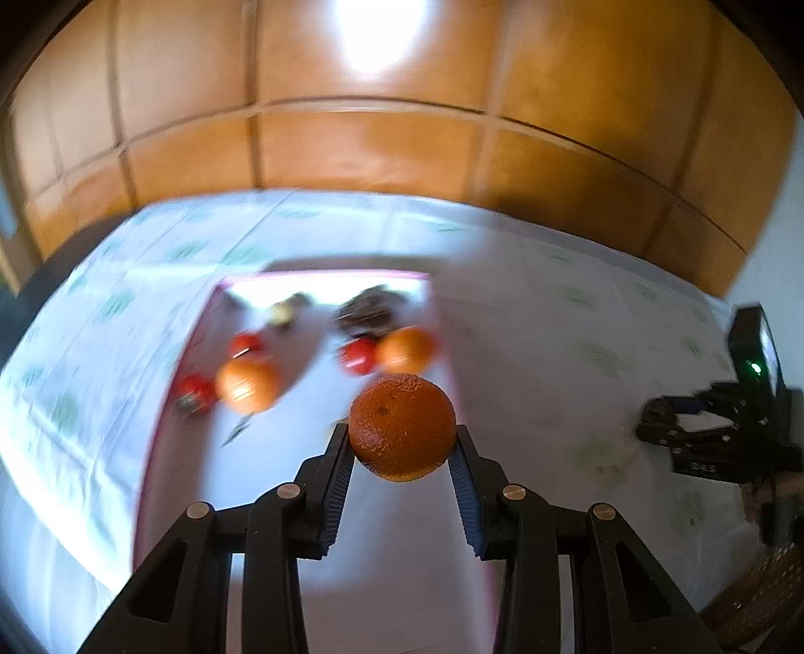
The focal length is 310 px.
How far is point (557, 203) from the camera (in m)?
0.438
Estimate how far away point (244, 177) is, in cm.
45.0
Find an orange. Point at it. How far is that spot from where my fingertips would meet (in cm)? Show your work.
Where the fingertips would meet: at (399, 431), depth ~ 13.1 cm
Orange: at (400, 418), depth ~ 9.7 cm
Forward = object depth - fingertip depth = 9.7 - 13.1 = -3.4 cm
Right of the fingertips ~ 0.1 cm
Down from the fingertips ~ -1.3 cm
Total distance = sqrt(forward**2 + right**2 + down**2) = sqrt((-3.4)**2 + 0.1**2 + (-1.3)**2) = 3.6 cm
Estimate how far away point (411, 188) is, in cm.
46.0
